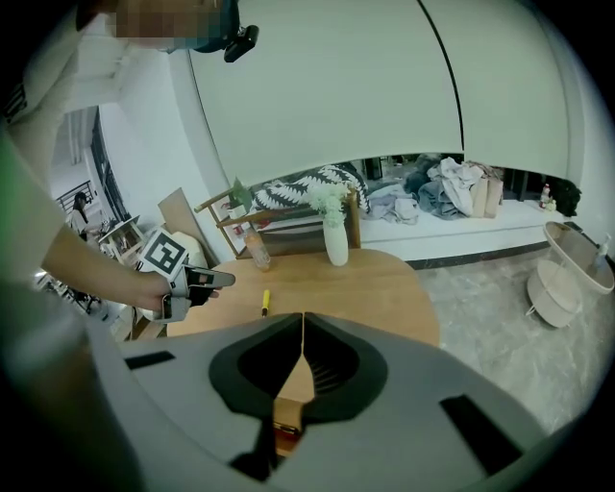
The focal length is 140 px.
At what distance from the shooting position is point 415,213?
722 millimetres

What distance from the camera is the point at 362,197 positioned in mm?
535

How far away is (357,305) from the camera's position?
36.9 centimetres

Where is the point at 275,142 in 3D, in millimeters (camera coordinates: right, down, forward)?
(-196, -674, 841)

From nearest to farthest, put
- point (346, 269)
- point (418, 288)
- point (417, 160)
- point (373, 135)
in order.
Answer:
1. point (418, 288)
2. point (346, 269)
3. point (373, 135)
4. point (417, 160)

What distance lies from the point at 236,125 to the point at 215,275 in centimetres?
110.8

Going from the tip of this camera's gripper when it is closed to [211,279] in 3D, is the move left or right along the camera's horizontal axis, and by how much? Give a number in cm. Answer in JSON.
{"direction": "left", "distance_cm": 17.7}

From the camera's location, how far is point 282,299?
0.459 meters

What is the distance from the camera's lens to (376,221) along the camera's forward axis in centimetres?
85.4

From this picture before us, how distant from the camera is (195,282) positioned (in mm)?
234

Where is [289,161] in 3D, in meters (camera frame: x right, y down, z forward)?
(-0.101, -0.553, 0.898)

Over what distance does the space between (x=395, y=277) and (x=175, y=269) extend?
0.543 meters

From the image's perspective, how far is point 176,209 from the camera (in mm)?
1148

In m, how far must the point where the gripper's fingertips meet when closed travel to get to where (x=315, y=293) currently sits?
0.358

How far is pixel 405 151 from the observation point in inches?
26.70

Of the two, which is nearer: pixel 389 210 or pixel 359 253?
pixel 359 253

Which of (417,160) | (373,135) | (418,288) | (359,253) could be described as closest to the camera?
(418,288)

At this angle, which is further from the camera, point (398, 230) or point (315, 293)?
point (398, 230)

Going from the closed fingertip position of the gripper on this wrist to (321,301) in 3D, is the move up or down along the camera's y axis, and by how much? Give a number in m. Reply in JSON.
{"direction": "down", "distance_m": 0.118}

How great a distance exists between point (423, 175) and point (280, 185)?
107.9cm

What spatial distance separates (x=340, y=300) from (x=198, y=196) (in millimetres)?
1268

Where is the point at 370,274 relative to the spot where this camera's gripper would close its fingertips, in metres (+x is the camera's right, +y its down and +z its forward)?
(0.222, 0.046, 0.339)

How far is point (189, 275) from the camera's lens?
0.226 m

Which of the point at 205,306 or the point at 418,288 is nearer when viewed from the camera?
the point at 418,288

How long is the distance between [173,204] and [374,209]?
1781 mm

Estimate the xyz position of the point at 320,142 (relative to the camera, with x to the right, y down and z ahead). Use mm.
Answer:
(97, -625, 786)

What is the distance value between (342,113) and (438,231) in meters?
0.900
